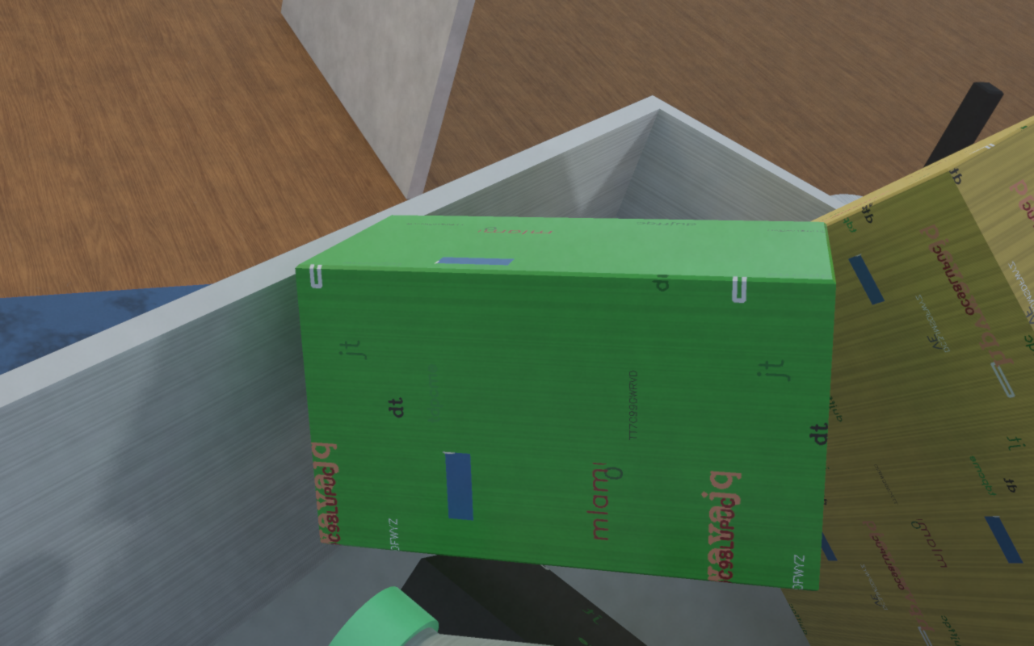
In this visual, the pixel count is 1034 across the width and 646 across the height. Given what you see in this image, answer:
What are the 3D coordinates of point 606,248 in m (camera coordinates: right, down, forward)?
(0.022, -0.019, 0.265)

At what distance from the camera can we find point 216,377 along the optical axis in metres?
0.28

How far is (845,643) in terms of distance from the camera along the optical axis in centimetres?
38.5

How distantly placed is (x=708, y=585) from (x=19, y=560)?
30.3cm

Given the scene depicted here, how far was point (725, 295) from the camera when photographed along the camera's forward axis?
234 mm

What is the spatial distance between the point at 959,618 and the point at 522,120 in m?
2.06

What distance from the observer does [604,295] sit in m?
0.24

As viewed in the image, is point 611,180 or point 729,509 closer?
point 729,509

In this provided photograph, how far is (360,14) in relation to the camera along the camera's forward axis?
6.610 feet

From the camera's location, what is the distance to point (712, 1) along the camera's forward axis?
11.041ft

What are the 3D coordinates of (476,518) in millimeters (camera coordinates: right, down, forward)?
(-10, 49, 266)

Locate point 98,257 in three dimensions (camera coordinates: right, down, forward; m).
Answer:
(-0.617, -0.097, 1.556)

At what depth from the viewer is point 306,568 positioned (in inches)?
16.10

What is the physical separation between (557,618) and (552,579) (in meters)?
0.04

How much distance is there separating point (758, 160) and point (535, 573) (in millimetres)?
190

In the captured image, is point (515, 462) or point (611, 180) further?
point (611, 180)

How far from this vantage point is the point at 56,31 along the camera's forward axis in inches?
80.09

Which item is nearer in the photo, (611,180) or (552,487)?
(552,487)

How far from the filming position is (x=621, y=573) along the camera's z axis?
0.46 meters

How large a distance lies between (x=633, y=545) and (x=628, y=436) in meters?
0.03

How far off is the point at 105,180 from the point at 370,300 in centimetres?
159.9
